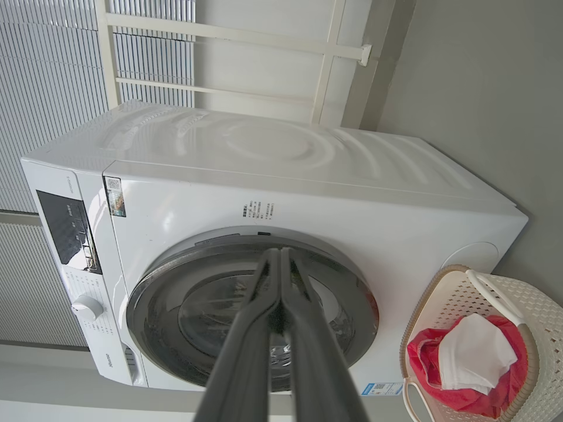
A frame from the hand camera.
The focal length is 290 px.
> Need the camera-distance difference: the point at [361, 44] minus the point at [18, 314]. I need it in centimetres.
-62.5 cm.
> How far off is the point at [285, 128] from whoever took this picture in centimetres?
68.4 cm.
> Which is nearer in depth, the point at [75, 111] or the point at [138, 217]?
The point at [138, 217].
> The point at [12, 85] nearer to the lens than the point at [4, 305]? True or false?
True.
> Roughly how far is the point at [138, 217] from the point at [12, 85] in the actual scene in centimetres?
121.5 cm.
